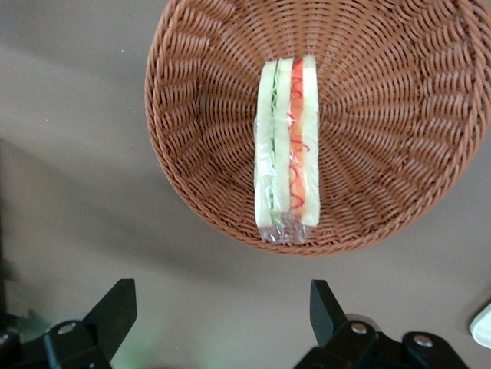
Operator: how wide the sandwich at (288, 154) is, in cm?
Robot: 5.0 centimetres
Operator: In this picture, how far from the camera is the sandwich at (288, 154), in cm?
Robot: 23.3 centimetres
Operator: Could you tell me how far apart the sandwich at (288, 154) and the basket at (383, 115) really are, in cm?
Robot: 12.3 centimetres
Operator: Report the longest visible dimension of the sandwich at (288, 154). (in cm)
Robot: 15.9 centimetres
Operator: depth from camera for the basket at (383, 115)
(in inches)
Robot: 11.4 inches
